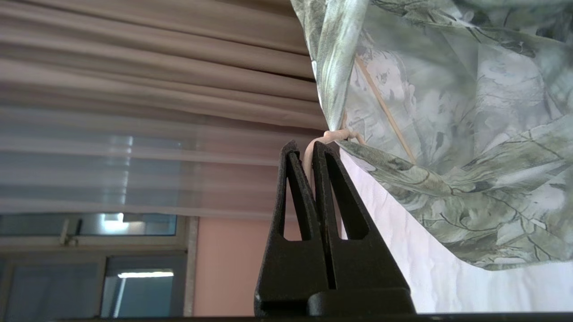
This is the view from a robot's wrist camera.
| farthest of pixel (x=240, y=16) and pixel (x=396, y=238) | pixel (x=240, y=16) |
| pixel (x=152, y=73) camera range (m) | 1.35 |
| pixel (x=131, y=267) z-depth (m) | 1.30 |
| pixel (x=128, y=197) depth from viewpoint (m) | 1.34 |
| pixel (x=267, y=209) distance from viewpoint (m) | 1.52 |
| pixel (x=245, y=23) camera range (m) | 1.46 |
